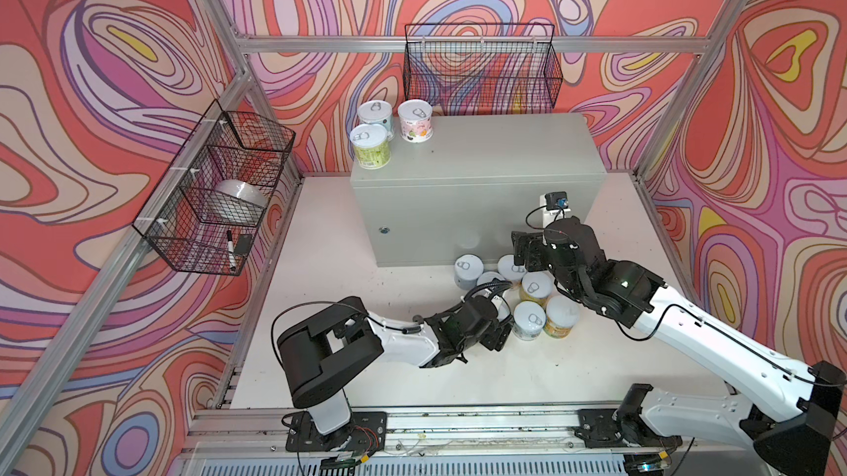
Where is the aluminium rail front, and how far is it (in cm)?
(440, 432), 76.2 cm
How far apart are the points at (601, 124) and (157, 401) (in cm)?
129.2
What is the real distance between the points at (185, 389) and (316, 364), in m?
0.512
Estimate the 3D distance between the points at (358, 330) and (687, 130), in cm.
105.8
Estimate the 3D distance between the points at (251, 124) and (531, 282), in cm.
84.3
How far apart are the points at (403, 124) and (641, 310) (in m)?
0.566
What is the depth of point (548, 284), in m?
0.909
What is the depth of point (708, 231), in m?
0.957
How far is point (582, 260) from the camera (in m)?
0.522
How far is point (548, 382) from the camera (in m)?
0.815
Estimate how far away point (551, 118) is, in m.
0.892
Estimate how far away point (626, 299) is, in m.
0.489
